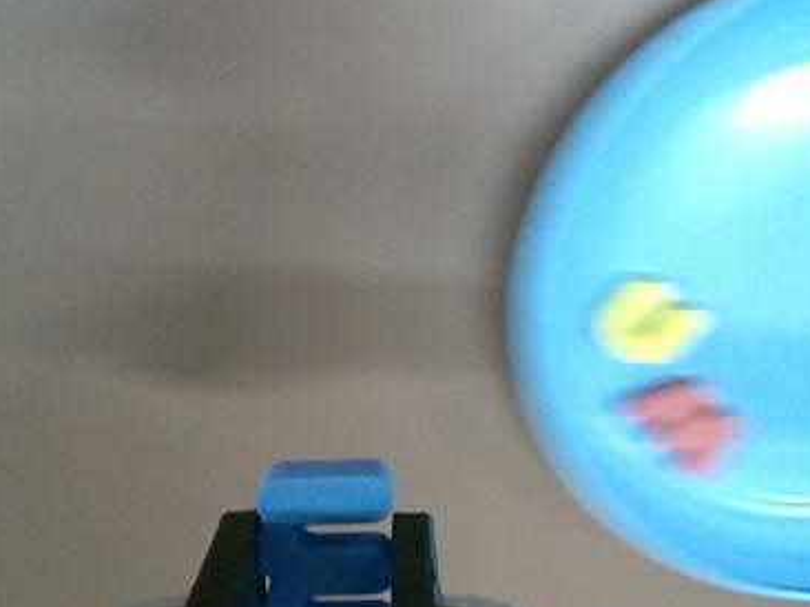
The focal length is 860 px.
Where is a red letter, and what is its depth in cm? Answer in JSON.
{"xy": [684, 422], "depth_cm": 26.8}
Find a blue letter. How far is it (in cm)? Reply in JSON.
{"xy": [324, 557], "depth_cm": 14.4}
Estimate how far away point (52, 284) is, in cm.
27.3
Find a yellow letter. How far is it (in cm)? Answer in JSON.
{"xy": [647, 324], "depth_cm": 25.8}
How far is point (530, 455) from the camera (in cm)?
28.4
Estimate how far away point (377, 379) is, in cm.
27.8
